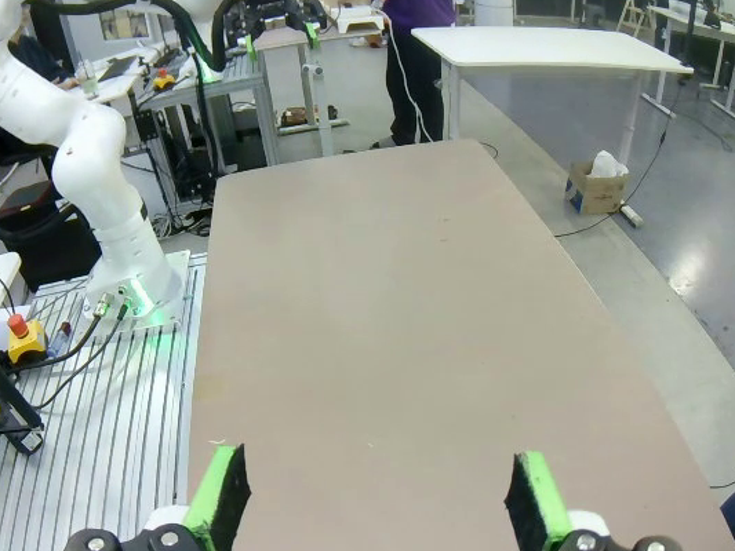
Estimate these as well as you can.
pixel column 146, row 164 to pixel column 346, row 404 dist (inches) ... 87.8
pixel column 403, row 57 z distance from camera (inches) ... 88.8
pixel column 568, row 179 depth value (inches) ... 96.3
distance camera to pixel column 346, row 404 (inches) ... 23.2
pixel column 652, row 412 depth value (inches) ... 21.1
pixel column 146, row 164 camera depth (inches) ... 93.1
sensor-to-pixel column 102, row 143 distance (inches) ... 29.0
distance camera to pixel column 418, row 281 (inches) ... 29.7
